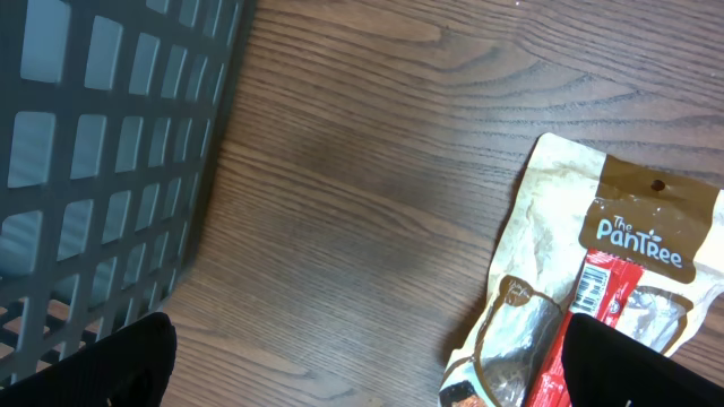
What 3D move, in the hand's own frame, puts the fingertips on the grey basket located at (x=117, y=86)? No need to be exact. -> Left 95 mm, up 51 mm and forward 77 mm
